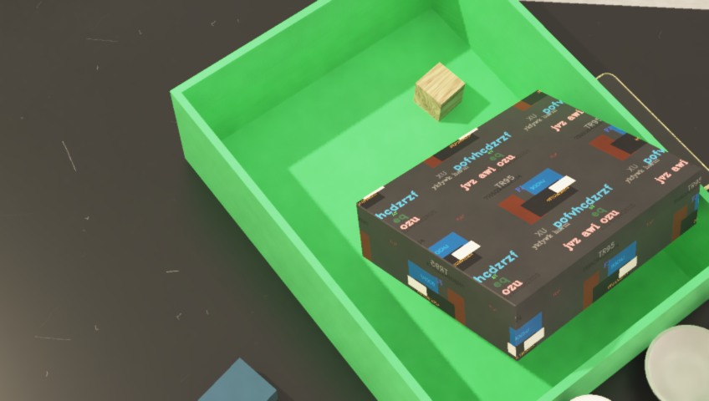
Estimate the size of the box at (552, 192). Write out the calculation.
Actual size ≈ 22.6 cm
Opposite edges: (419, 295), (628, 134)
Apparent size = √((628 − 419)² + (295 − 134)²) = 264 px
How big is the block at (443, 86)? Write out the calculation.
Actual size ≈ 4.5 cm
Opposite edges: (422, 108), (455, 75)
Apparent size = √((455 − 422)² + (108 − 75)²) = 47 px
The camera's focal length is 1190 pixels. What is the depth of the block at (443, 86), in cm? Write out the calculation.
Depth = focal length × actual size / apparent size = 1190 × 4.5 / 47 = 113.9 cm
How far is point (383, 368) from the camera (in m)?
0.94
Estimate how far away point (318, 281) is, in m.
0.96
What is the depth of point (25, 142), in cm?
112.6
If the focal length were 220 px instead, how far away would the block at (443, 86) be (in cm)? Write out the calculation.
Depth = focal length × actual size / apparent size = 220 × 4.5 / 47 = 21.1 cm
